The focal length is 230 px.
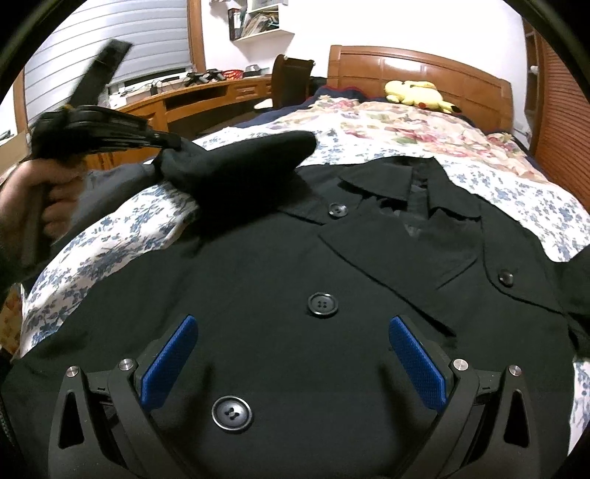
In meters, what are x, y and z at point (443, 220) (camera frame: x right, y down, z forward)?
(0.180, -0.041, 0.234)

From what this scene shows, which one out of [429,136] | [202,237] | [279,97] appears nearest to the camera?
[202,237]

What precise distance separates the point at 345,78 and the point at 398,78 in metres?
0.385

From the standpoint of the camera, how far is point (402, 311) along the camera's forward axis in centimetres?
15.6

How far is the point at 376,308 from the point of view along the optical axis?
6.27 inches

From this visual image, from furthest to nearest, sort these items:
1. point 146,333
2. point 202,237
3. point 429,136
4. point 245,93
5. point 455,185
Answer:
point 245,93 > point 429,136 > point 455,185 > point 202,237 > point 146,333

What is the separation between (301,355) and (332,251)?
0.104 metres

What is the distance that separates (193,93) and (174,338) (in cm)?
145.9

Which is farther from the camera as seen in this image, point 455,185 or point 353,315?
point 455,185

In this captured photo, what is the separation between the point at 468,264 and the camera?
186 millimetres

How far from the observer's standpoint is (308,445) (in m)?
0.088

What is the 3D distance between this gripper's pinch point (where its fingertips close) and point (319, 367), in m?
0.035

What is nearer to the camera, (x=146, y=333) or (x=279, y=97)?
(x=146, y=333)

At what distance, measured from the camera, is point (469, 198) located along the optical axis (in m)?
0.258

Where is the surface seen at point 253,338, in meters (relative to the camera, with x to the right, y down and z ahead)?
(-0.028, 0.055, 0.142)

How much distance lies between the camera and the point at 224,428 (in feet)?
0.299

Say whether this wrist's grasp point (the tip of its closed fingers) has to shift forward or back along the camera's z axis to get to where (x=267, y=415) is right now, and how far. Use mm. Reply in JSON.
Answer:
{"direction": "back", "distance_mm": 28}

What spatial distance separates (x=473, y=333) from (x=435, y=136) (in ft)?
2.967

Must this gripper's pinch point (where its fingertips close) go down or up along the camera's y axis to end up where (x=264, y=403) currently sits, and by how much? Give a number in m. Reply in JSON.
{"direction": "down", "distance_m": 0.047}

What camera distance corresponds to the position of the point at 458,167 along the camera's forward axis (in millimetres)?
393

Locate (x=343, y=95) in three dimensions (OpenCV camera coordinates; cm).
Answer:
(31.1, -103.6, 120.1)

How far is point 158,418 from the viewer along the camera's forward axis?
0.291 ft

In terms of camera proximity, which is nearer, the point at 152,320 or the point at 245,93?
the point at 152,320

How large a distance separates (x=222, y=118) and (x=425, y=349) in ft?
5.212

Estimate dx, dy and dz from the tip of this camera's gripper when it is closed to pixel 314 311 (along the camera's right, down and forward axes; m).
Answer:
(0.013, 0.004, 0.028)

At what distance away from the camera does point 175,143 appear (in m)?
0.210

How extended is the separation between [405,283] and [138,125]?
10.73 inches
